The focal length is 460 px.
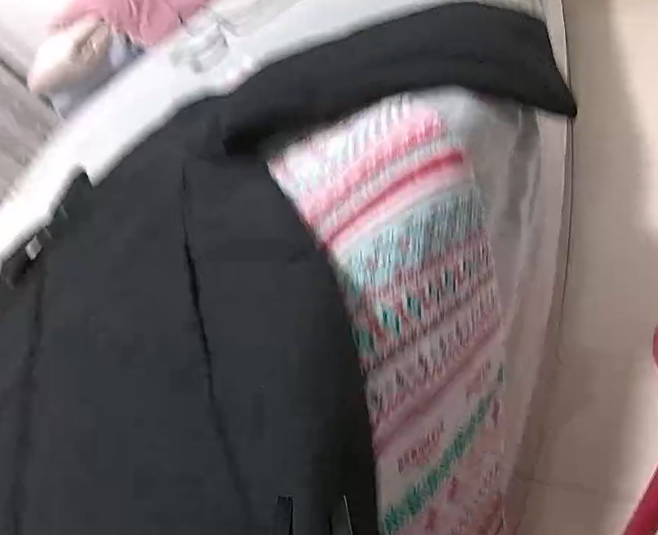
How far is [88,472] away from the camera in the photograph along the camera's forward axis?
0.812 feet

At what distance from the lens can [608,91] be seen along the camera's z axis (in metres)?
0.859

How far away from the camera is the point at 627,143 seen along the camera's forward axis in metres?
0.750

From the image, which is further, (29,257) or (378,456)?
(29,257)

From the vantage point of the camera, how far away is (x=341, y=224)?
0.278 m

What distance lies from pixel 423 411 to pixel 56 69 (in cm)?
174.0

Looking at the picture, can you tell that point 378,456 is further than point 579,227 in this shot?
No

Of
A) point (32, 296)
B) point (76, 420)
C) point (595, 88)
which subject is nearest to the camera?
point (76, 420)

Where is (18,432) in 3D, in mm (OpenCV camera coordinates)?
(-281, 130, 327)

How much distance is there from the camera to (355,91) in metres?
0.346

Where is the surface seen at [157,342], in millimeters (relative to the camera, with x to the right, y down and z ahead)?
(-113, 46, 286)

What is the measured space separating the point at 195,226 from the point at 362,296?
0.157 metres

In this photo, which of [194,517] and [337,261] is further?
[337,261]

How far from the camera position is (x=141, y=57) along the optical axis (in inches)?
54.84

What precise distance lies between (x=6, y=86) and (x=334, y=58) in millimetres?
2641

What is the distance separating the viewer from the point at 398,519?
196mm

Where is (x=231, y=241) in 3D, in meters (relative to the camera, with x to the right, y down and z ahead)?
(-0.064, -0.019, 0.303)

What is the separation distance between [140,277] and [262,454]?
8.22 inches

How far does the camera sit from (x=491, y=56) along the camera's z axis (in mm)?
338

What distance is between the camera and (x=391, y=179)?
28.3cm

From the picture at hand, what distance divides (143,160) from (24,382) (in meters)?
0.269

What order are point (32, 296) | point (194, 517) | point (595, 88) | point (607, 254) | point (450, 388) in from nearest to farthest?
1. point (194, 517)
2. point (450, 388)
3. point (32, 296)
4. point (607, 254)
5. point (595, 88)

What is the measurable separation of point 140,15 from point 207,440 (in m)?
1.595
